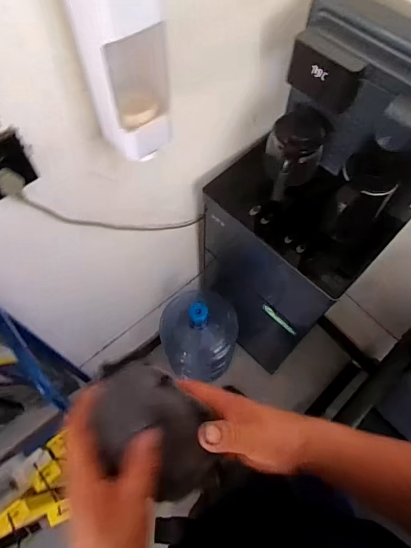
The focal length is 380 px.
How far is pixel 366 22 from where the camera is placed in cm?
64.5

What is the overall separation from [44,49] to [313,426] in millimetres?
539

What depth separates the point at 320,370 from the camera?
1.50 metres

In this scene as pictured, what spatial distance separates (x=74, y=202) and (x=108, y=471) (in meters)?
0.47

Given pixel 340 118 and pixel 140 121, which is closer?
pixel 140 121

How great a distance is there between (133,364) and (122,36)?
0.36 m

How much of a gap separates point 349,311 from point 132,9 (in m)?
1.23

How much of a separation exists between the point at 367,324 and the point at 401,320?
5.38 inches

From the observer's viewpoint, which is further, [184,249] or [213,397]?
[184,249]

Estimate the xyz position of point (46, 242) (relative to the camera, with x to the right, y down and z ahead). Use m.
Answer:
(-0.339, -0.068, 0.821)

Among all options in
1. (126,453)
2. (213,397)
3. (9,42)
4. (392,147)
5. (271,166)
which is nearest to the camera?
(126,453)

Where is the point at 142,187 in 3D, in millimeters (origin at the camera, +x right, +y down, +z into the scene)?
(-127, -174, 767)

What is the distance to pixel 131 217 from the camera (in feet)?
2.63

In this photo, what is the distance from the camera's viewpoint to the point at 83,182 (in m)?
0.64

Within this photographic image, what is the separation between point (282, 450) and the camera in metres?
0.35

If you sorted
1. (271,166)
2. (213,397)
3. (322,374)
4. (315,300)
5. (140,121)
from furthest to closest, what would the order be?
(322,374)
(315,300)
(271,166)
(140,121)
(213,397)

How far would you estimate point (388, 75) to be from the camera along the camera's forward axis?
61.2 cm

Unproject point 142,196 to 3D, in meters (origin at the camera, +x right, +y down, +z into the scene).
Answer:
(-0.129, -0.161, 0.786)

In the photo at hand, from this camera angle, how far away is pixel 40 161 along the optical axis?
0.57m

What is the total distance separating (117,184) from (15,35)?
11.04 inches

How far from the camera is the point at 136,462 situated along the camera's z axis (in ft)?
1.04

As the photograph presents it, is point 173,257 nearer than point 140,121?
No

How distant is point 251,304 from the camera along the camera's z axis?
1.53m
